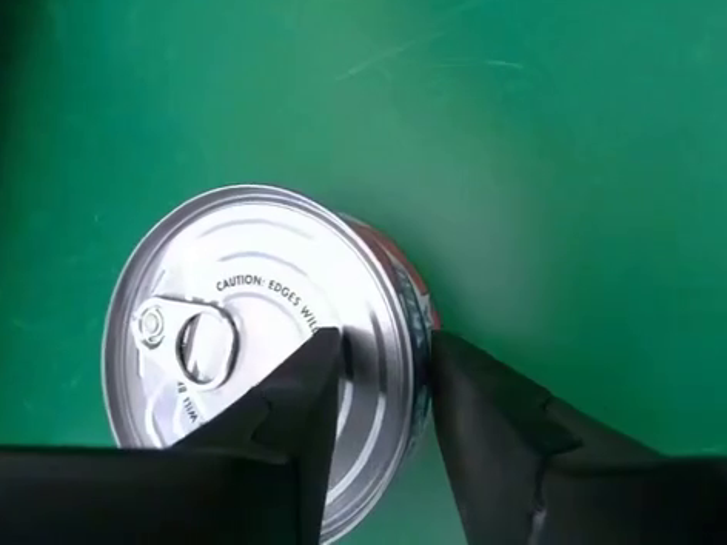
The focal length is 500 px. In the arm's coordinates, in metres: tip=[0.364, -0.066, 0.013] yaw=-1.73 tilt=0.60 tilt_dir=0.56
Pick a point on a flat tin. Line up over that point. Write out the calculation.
Flat tin: pixel (257, 345)
Spot straight below the gripper: (383, 359)
Offset right in the image ~ -0.027 m
Offset up in the image ~ 0.003 m
Image right, in the arm's axes = (cos(yaw), sin(yaw)) = (cos(-1.73), sin(-1.73)) = (-0.159, -0.987)
Image up, in the arm's axes = (-sin(yaw), cos(yaw)) = (0.987, -0.159)
Move = offset right * image right + offset up * image up = -0.027 * (-0.159, -0.987) + 0.003 * (0.987, -0.159) = (0.007, 0.026) m
New position = tip + move = (0.364, -0.066) + (0.007, 0.026) = (0.371, -0.040) m
Distance to move = sqrt(0.007**2 + 0.026**2) = 0.027 m
Lined up before the move (within 0.02 m)? 0.027 >= 0.02, so no
